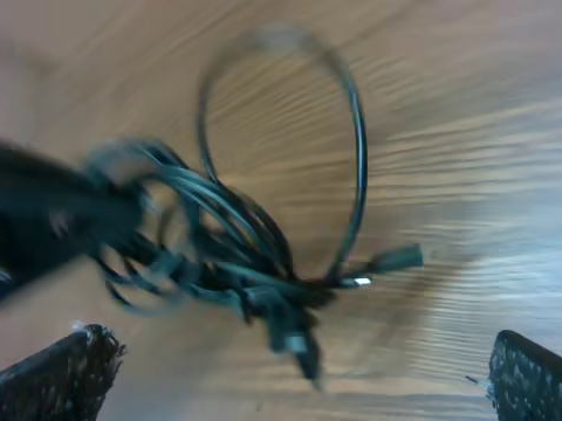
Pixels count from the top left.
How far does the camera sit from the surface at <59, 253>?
About 173 millimeters.
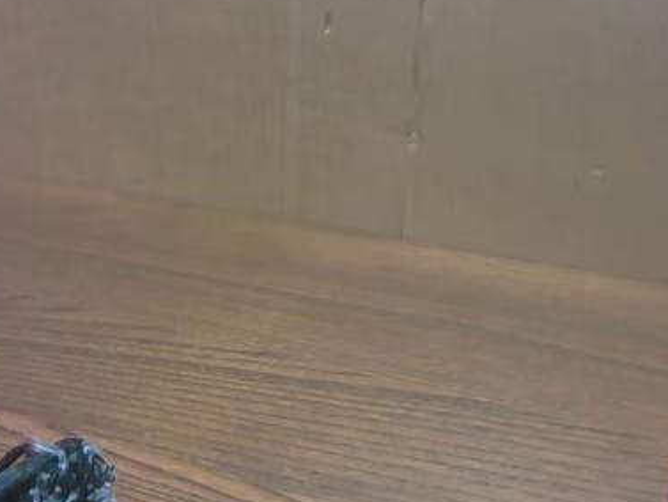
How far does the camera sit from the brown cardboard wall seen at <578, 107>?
About 536 millimeters.
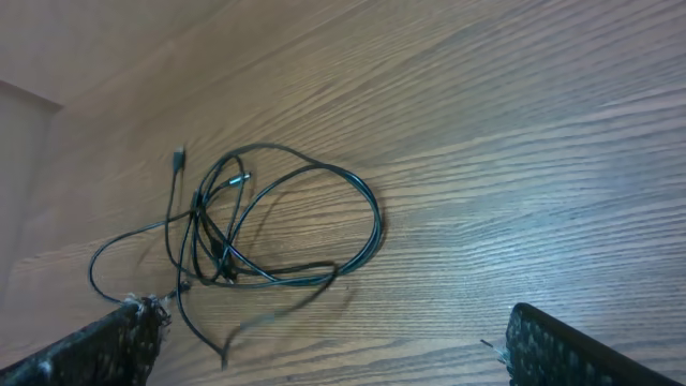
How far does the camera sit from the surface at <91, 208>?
About 643 millimeters.
